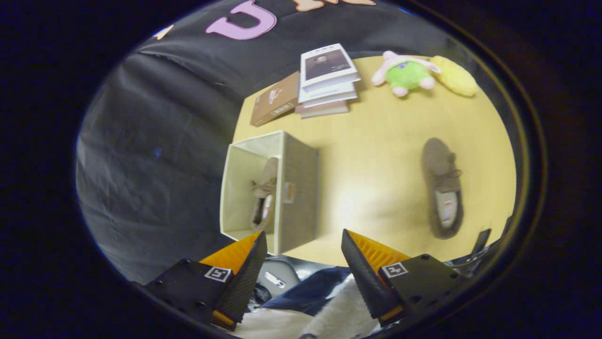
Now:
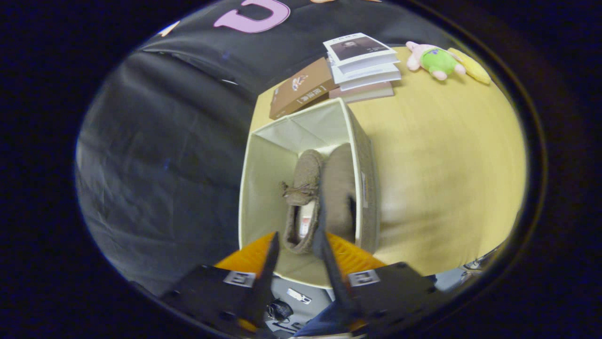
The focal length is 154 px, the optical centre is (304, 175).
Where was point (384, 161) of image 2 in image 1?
[328, 169]
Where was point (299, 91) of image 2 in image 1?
[273, 104]
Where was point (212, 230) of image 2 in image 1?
[201, 216]
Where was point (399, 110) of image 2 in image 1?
[350, 126]
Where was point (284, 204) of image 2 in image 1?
[252, 196]
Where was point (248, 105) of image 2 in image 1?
[236, 107]
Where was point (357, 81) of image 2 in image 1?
[316, 100]
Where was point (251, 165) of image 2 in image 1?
[230, 169]
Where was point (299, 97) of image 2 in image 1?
[273, 110]
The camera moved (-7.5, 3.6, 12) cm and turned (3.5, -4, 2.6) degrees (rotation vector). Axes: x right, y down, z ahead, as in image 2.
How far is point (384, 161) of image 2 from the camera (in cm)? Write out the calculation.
In image 1: (328, 169)
Lens distortion: too large to triangulate
Estimated depth ≈ 29.3 cm
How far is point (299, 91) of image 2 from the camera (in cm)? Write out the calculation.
In image 1: (273, 104)
Lens distortion: too large to triangulate
Estimated depth ≈ 40.8 cm
